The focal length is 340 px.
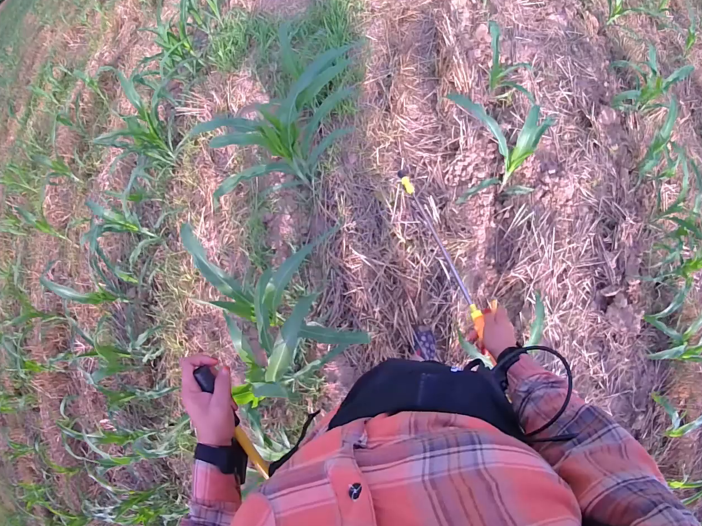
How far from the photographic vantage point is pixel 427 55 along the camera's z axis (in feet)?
4.360

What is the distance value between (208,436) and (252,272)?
0.947 meters

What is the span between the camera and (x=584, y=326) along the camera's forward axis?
1.089m

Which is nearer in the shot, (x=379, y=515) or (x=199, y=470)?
(x=379, y=515)

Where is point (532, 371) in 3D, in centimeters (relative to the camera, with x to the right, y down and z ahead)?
(25.3, 15.4, 41.8)

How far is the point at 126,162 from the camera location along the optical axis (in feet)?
4.457

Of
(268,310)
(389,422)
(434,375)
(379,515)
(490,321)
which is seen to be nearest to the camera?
(379,515)

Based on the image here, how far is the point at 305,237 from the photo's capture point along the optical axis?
134.0 cm

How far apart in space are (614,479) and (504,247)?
1119mm

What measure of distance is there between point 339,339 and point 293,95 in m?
0.737

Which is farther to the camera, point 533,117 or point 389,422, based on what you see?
point 533,117

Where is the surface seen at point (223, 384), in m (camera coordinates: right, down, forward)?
(-0.157, 0.143, 0.375)

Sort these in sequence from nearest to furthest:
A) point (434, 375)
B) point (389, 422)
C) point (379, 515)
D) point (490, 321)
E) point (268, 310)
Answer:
1. point (379, 515)
2. point (389, 422)
3. point (434, 375)
4. point (490, 321)
5. point (268, 310)

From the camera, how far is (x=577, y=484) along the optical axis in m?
0.196

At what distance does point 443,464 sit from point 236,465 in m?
0.293

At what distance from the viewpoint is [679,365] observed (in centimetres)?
90.8

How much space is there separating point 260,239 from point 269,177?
25.3cm

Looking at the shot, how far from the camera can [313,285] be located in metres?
1.272

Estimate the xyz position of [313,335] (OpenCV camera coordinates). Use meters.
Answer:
(-0.108, 0.200, 0.942)

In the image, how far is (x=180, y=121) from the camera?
1.458 m

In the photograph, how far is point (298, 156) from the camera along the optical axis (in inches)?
46.61

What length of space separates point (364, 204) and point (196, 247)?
0.663 m

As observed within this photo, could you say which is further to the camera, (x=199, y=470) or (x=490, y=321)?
(x=490, y=321)
